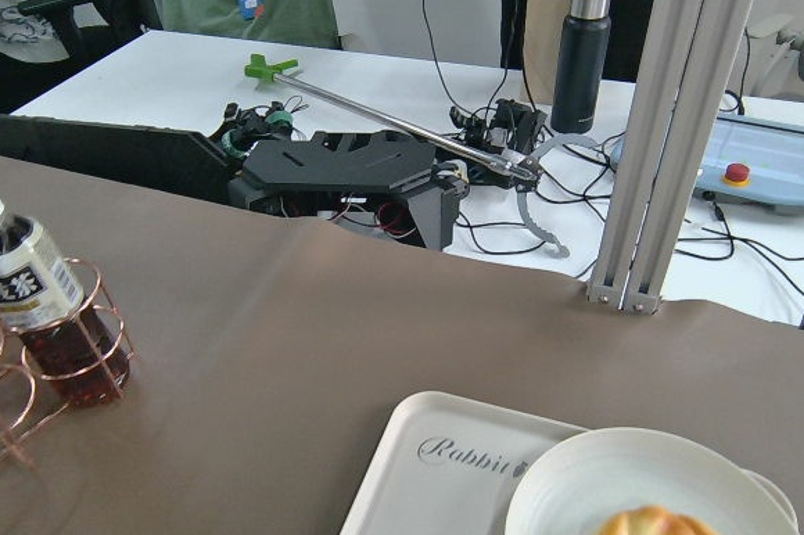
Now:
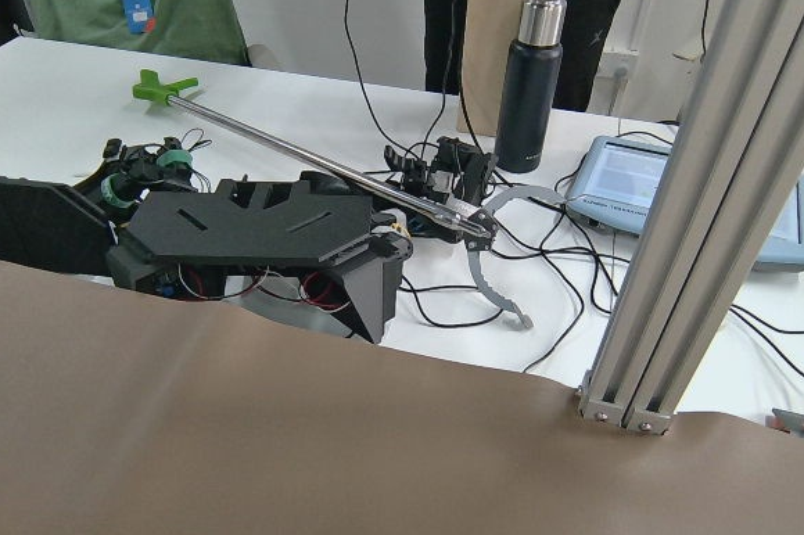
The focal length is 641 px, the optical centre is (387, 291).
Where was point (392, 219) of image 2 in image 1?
[455, 167]
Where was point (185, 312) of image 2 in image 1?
[286, 224]
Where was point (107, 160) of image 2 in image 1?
[226, 119]
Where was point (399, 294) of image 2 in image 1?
[457, 227]
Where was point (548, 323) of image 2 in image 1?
[583, 253]
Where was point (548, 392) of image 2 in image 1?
[563, 283]
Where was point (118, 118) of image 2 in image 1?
[233, 93]
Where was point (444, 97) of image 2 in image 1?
[506, 71]
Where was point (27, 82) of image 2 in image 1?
[159, 65]
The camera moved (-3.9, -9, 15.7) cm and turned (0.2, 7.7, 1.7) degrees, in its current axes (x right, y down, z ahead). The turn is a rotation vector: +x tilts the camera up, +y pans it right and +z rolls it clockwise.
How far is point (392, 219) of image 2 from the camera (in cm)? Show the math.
Match in image 1: (455, 167)
Lens distortion: small
Corrected for the turn = (455, 167) rotated by (-0.2, -7.7, -1.7) degrees = (365, 169)
Parallax in y = 169 - 219 = -50 px
Pixels from centre = 169 - 291 = -122 px
Depth = (focal length · move down - pixels from centre · move ahead) / parallax = (641 · (-9) - (-122) · 15.7) / (-50) = (-5769 - (-1915.4)) / (-50) = -3853.6 / (-50) = 77.1 cm
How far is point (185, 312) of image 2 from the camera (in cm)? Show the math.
Match in image 1: (286, 224)
Lens distortion: small
Corrected for the turn = (286, 224) rotated by (-0.2, -7.7, -1.7) degrees = (193, 229)
Parallax in y = 229 - 312 = -83 px
Pixels from centre = 229 - 291 = -62 px
Depth = (focal length · move down - pixels from centre · move ahead) / parallax = (641 · (-9) - (-62) · 15.7) / (-83) = (-5769 - (-973.4)) / (-83) = -4795.6 / (-83) = 57.8 cm
